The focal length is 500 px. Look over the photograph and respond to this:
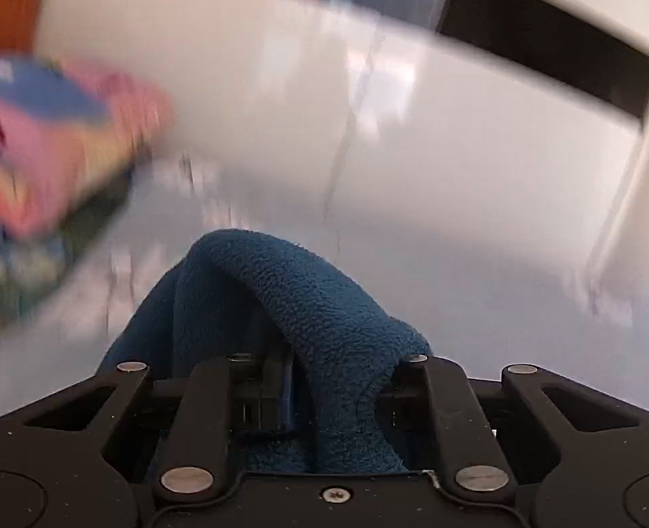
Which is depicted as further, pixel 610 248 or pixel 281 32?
pixel 610 248

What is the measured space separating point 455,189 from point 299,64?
629 millimetres

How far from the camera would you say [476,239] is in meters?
1.63

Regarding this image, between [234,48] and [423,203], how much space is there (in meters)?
0.75

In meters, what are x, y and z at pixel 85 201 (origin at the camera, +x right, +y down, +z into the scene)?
(-0.465, -0.112, 0.895)

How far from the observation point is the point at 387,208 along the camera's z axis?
1.57m

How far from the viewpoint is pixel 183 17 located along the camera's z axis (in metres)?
1.30

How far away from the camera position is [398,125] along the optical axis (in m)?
1.47

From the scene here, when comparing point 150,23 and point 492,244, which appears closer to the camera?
point 150,23

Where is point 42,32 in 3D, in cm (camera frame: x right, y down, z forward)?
(-88.3, -68.6, 125.5)

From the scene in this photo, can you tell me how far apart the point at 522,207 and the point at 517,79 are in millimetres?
432

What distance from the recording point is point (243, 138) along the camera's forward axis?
1445 millimetres

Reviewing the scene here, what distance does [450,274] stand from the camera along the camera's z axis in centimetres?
104.8

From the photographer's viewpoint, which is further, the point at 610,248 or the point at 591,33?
the point at 610,248

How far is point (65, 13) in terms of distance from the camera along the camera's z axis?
1.25 metres

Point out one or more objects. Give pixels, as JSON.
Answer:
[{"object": "blue fleece garment", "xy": [304, 301]}]

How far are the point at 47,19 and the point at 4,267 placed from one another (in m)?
1.05

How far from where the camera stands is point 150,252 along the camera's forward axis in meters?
0.74
